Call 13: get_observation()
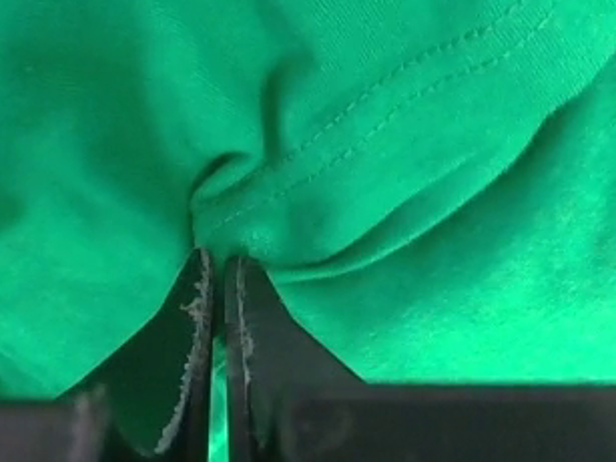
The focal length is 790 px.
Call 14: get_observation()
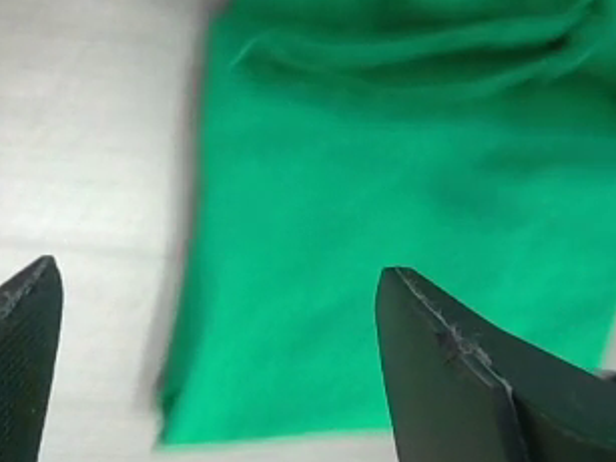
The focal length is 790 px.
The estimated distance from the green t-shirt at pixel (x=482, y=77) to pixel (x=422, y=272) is 7.6cm.
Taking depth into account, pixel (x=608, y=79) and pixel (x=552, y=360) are 23.0cm apart.
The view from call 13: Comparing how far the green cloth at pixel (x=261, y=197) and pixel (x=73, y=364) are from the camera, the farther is pixel (x=73, y=364).
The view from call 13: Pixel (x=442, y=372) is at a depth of 16.1cm.
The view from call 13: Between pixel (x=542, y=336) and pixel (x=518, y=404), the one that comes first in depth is pixel (x=518, y=404).
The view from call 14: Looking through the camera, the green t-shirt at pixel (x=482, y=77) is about 27.5cm away.
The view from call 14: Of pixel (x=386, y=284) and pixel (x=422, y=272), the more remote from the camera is pixel (x=422, y=272).
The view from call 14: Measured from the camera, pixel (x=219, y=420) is 29.6cm away.
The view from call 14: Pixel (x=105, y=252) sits 26.8cm from the camera.
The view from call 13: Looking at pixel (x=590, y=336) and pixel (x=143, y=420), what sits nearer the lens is pixel (x=143, y=420).
